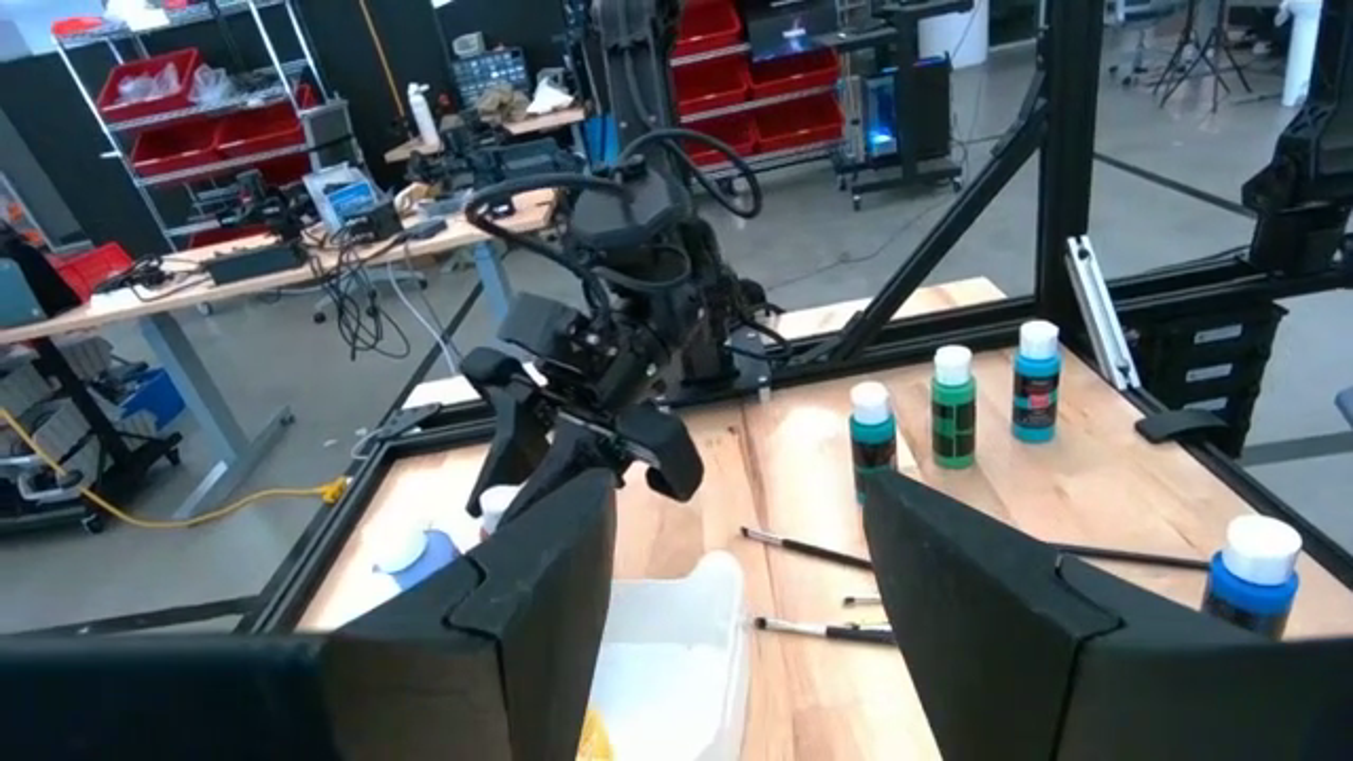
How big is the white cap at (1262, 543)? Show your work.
Real size ≈ 3.0 cm
Edge pixels: (1253, 581), (1268, 519)
Size in the image = √((1268 - 1253)² + (581 - 519)²) = 64 px
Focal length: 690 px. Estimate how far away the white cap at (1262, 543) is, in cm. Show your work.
Depth = focal length × real size / size in the image = 690 × 3.0 / 64 = 32.3 cm
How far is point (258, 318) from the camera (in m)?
4.38
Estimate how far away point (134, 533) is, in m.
2.38
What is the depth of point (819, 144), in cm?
427.6
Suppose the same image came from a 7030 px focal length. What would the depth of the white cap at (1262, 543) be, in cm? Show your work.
Depth = focal length × real size / size in the image = 7030 × 3.0 / 64 = 329.5 cm
